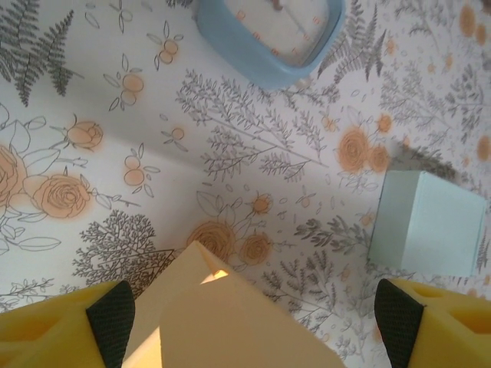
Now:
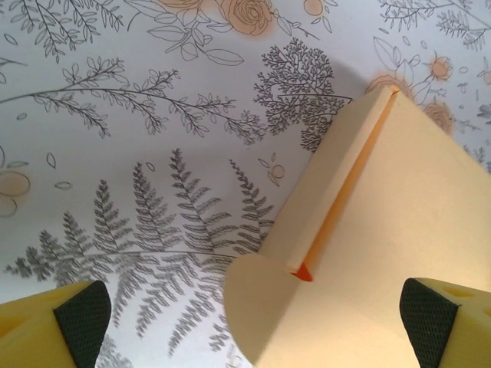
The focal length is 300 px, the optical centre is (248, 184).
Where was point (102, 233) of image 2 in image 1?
out of view
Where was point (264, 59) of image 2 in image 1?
[82, 236]
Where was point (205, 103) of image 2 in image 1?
[20, 289]
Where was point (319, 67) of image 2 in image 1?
[140, 230]
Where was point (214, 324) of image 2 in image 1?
out of view
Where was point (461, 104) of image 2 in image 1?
[279, 229]
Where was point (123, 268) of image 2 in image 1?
out of view
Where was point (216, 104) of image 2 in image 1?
[32, 287]
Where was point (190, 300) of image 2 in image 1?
out of view
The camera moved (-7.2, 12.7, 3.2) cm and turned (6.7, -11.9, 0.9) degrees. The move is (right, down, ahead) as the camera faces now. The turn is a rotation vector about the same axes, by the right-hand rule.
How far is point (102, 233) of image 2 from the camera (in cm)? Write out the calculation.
Same point in image 1: out of view, so can't triangulate
Depth by eye ≈ 13.9 cm
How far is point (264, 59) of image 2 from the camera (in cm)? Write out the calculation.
Same point in image 1: (82, 236)
Lens distortion: small
Without the rotation = (82, 236) rotated by (-6.7, 11.9, -0.9) degrees = (154, 269)
Parallax in y = 269 − 59 = 210 px
Pixels from centre = 269 − 184 = 85 px
Depth = (focal length × move down − pixels from centre × move ahead) ÷ parallax = (300 × 12.7 − 85 × 3.2) ÷ 210 = (3810 − 272) ÷ 210 = 3538 ÷ 210 = 16.8 cm
